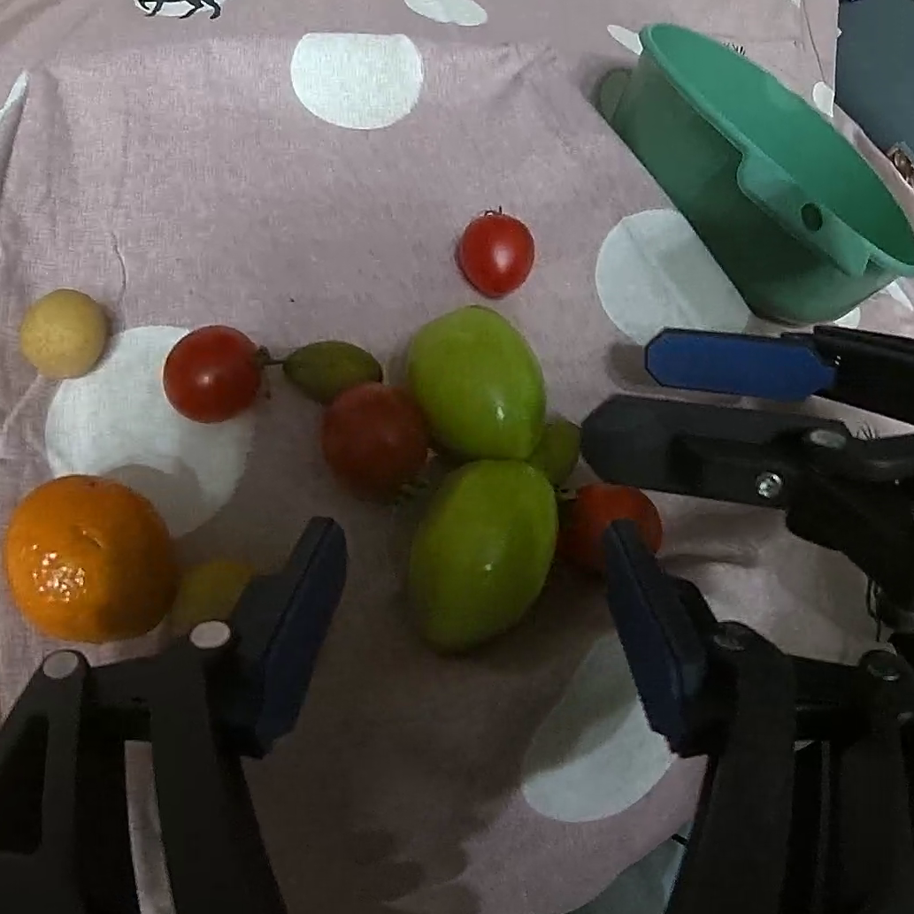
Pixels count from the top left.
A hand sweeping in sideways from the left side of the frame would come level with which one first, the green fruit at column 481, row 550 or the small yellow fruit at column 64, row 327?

the small yellow fruit

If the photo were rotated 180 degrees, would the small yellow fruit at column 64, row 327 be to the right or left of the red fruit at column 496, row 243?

right

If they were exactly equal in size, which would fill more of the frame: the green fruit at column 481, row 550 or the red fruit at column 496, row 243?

the green fruit

